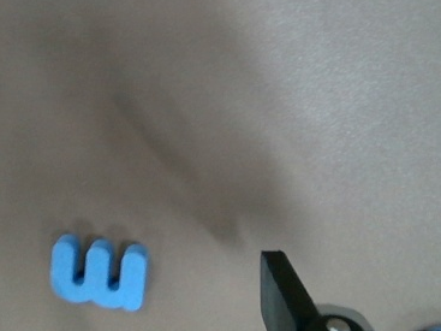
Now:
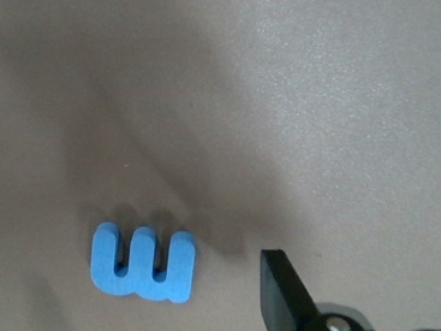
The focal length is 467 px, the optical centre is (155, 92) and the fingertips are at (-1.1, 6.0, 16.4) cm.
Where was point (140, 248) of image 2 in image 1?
[96, 260]
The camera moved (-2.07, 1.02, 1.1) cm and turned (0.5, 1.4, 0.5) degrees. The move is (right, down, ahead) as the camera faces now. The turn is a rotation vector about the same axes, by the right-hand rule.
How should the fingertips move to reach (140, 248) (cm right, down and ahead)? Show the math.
Match in image 1: (96, 260)
Lens distortion: small
With the camera's turn undone = (96, 260) rotated by (-0.5, -1.4, -0.5) degrees = (86, 266)
Shift in x = 86 - 140 = -54 px
Pixels from centre = 86 - 155 = -69 px
Depth = (focal length · move right - pixels from centre · move ahead) / shift = (467 · (-2.07) - (-69) · 1.1) / (-54) = (-966.69 - (-75.9)) / (-54) = -890.79 / (-54) = 16.5 cm
Right of the camera = (x - centre x) · depth / focal length = (140 - 155) · 16.5 / 467 = -0.5 cm
Down from the camera = (y - centre y) · depth / focal length = (248 - 92) · 16.5 / 467 = 5.5 cm
Offset = (right, down, depth) - fingertips = (-0.5, 5.5, 16.5) - (-1.1, 6.0, 16.4) = (0.6, -0.5, 0.1) cm
Between the fingers? yes
